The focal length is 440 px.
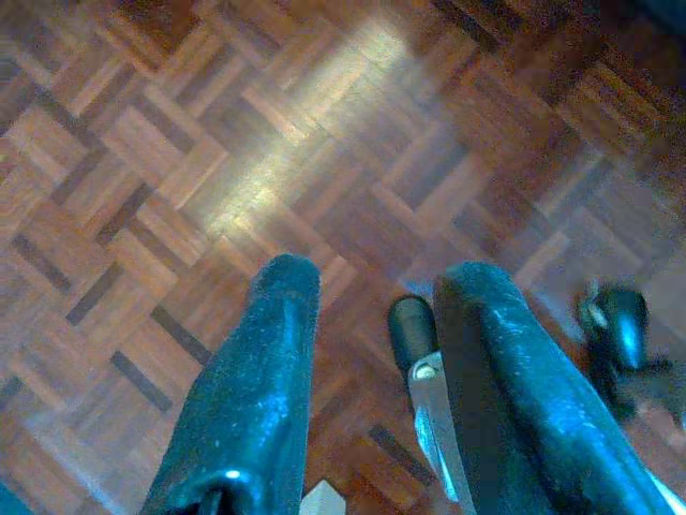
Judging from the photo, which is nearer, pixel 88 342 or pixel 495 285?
pixel 495 285

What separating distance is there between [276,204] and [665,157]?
2.005ft

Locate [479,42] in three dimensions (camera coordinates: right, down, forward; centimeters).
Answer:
(21.5, -33.6, 67.4)

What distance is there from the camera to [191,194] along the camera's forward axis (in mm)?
705

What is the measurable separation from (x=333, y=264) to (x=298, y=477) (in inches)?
24.49

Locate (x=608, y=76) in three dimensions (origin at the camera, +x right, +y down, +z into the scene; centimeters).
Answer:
(41.4, -27.8, 66.3)

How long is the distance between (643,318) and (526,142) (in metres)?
0.313

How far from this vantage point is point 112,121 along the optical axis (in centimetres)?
72.2

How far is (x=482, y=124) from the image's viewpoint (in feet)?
2.200

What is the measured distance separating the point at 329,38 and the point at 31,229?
598 mm

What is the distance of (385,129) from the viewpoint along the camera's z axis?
26.81 inches

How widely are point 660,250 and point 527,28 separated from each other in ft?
1.320

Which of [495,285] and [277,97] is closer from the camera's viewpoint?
[495,285]

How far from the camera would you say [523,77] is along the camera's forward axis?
0.669 meters

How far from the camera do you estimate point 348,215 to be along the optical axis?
68.4 centimetres

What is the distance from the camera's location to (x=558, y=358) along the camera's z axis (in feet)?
0.206

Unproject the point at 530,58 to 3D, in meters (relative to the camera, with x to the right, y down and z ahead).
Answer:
(0.294, -0.309, 0.669)

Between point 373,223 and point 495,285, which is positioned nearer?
point 495,285

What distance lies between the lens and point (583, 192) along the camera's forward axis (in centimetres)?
66.4

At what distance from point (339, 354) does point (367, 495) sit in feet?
0.744

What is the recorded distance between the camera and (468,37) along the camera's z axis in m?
0.675
